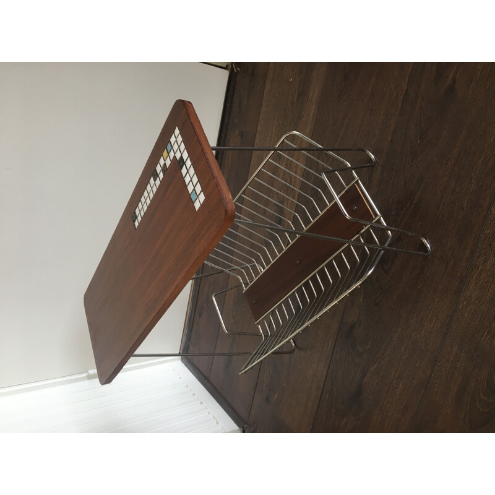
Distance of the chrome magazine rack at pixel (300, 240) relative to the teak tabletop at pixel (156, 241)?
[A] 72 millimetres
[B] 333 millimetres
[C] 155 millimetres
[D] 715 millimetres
B

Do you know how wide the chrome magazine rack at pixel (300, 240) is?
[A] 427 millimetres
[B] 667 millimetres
A

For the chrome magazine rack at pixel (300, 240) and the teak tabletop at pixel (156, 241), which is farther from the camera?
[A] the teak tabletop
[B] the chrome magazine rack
B

